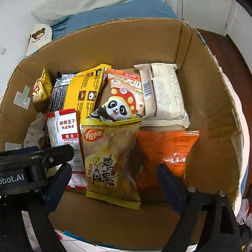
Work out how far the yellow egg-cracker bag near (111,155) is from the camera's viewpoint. The yellow egg-cracker bag near (111,155) sits about 13.2 centimeters away.
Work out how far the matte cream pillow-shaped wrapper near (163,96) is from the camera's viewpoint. The matte cream pillow-shaped wrapper near (163,96) sits about 15.0 centimeters away.
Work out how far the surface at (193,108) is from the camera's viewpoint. The surface at (193,108) sits about 14.5 centimeters away.
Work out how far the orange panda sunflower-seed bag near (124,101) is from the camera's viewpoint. The orange panda sunflower-seed bag near (124,101) sits about 16.1 centimeters away.
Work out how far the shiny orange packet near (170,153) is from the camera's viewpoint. The shiny orange packet near (170,153) sits about 12.6 centimeters away.
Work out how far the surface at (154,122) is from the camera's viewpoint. The surface at (154,122) sits about 16.2 centimeters away.
